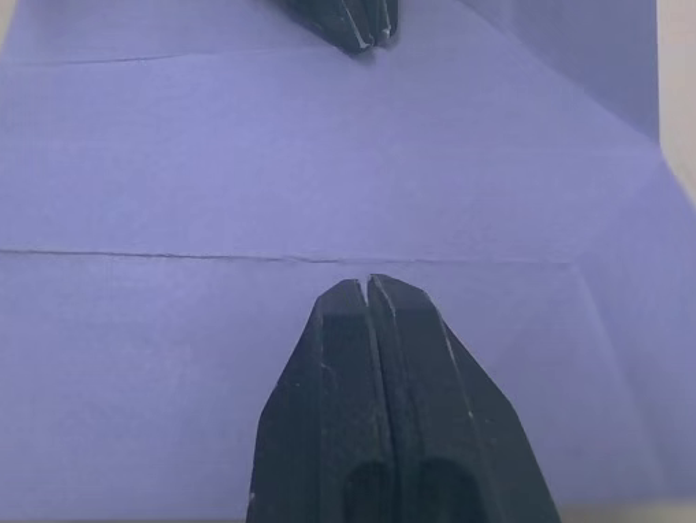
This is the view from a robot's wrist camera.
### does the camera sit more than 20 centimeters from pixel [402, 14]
No

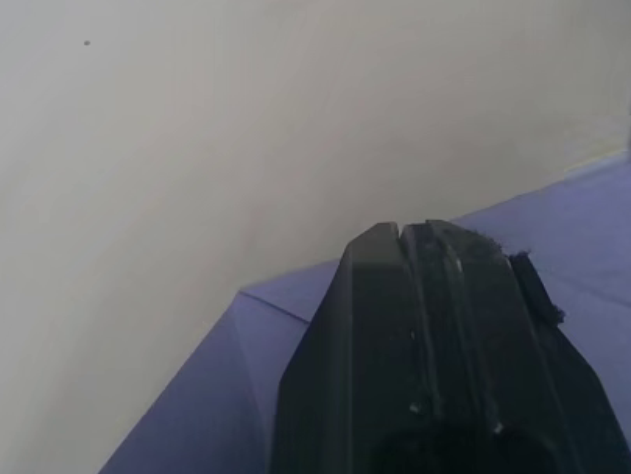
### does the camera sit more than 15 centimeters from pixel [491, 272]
No

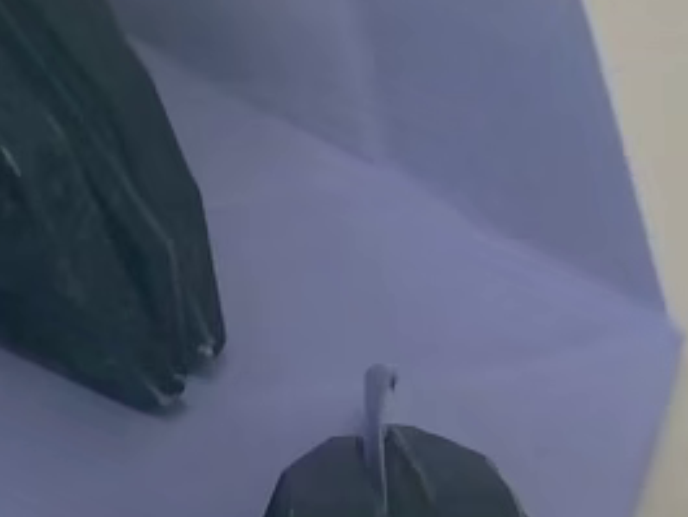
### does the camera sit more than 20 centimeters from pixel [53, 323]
No

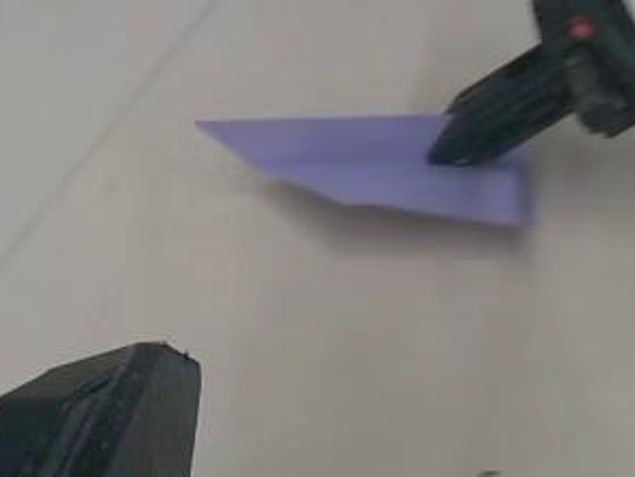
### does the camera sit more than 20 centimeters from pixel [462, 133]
Yes

